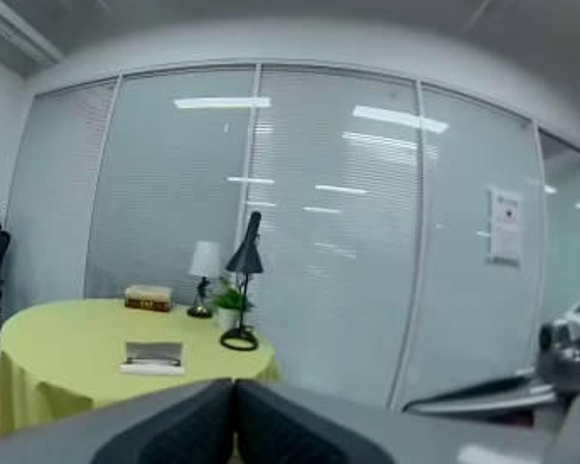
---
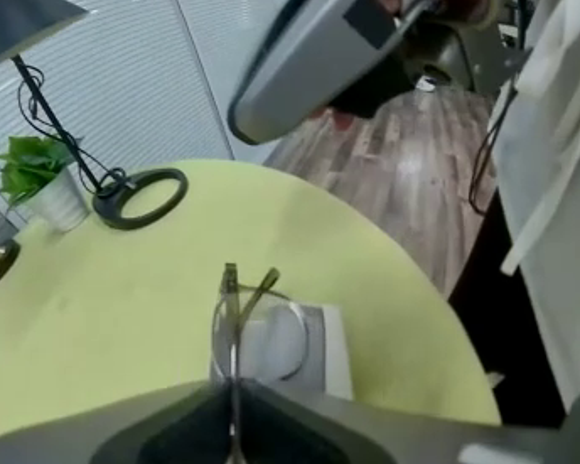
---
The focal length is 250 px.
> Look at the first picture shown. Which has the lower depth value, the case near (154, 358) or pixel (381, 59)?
case near (154, 358)
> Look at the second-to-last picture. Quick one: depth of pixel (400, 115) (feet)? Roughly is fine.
5
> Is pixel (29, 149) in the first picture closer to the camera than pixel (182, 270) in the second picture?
No
